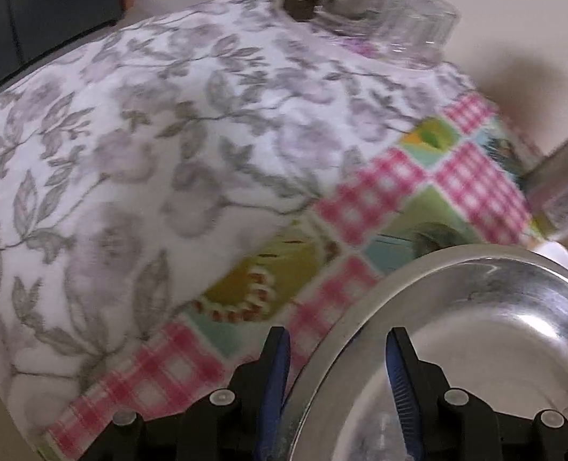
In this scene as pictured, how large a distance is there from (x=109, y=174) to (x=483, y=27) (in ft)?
1.827

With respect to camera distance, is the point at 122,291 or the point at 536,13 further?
the point at 536,13

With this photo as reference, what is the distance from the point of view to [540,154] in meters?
0.404

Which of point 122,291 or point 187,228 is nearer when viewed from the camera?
point 122,291

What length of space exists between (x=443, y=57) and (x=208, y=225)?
0.500 m

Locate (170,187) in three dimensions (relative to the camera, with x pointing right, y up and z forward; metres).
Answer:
(-0.086, 0.033, 0.236)

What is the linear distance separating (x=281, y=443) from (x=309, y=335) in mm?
123

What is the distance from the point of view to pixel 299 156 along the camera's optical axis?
274 mm

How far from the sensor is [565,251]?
21.8 centimetres

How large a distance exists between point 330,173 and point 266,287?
0.115 metres

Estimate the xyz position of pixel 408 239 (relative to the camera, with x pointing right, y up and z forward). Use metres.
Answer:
(0.103, -0.007, 0.259)

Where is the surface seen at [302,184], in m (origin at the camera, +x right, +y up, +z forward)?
(0.014, 0.037, 0.262)

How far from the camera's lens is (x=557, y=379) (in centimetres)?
12.3

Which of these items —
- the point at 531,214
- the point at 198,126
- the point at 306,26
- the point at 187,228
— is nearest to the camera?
the point at 187,228

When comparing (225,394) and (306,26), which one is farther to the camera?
(306,26)

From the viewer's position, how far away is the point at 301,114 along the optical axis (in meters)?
0.299

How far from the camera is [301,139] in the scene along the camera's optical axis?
284 mm

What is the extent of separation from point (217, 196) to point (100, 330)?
127 mm

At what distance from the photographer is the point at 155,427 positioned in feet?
0.225

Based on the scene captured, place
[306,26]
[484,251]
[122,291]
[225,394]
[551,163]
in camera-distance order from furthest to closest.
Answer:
[306,26], [551,163], [122,291], [484,251], [225,394]

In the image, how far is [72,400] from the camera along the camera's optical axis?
154 mm

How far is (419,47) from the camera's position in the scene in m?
0.372

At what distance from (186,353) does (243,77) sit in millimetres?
261
